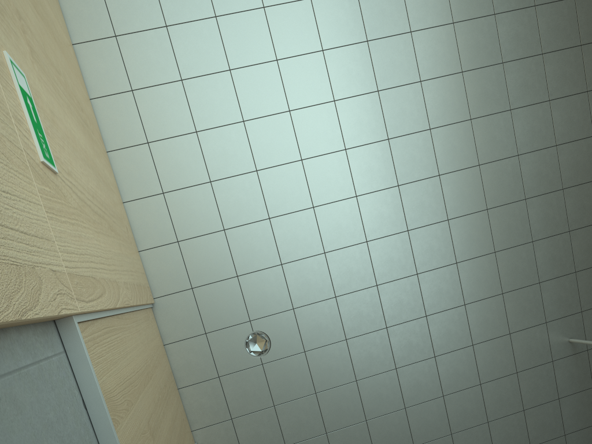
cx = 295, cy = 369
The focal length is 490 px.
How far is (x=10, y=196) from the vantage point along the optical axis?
1074 millimetres

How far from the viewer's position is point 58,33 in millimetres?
2575

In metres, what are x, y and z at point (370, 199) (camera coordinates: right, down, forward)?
(0.53, -1.21, 3.51)

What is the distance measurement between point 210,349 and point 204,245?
0.72 metres

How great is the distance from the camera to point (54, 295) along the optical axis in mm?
1182

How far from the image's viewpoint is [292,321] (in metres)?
3.54

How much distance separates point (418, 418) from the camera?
3.82m

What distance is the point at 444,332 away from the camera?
12.3 ft

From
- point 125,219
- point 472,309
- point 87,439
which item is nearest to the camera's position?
point 87,439

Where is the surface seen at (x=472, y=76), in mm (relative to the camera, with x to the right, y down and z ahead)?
(1263, -2096, 3513)

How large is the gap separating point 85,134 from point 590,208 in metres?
3.62

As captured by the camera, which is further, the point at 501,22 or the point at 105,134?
the point at 501,22

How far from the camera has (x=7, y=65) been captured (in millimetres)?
1375

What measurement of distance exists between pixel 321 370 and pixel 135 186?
5.85 feet

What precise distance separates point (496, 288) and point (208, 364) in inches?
89.1

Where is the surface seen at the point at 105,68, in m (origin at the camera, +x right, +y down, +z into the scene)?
(-1.20, -1.89, 3.09)

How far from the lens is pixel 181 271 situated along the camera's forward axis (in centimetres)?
335

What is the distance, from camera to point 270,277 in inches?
136

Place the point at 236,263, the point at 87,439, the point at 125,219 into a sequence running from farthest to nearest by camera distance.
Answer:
the point at 236,263, the point at 125,219, the point at 87,439

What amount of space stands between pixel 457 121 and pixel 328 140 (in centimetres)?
97

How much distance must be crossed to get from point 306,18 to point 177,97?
102 cm

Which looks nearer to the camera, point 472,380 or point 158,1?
point 158,1

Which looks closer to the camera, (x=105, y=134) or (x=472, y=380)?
(x=105, y=134)
